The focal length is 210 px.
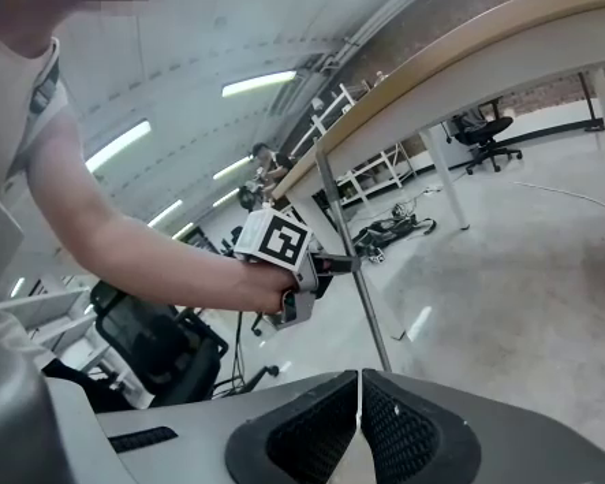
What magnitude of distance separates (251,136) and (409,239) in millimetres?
4689

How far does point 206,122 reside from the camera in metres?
3.366

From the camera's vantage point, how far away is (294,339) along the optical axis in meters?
1.297

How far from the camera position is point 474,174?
172.3cm

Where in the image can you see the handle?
(369,321)

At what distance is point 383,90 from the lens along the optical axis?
0.722ft

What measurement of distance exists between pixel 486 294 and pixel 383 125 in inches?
30.42

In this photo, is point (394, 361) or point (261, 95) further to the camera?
point (261, 95)

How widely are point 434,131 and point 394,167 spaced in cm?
116.5

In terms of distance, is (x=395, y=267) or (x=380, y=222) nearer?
(x=395, y=267)

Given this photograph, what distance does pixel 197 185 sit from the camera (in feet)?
17.441

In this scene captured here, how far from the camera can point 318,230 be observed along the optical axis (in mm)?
666

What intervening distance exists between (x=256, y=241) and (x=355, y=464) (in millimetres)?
720

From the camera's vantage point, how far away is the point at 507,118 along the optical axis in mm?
1269

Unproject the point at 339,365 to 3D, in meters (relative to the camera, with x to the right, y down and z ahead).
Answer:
(0.147, 0.562, 0.831)

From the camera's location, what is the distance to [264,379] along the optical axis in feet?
3.666

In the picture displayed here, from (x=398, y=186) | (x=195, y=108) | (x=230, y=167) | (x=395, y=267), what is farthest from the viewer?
(x=230, y=167)

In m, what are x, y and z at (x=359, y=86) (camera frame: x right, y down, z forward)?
(0.807, -2.656, 3.078)
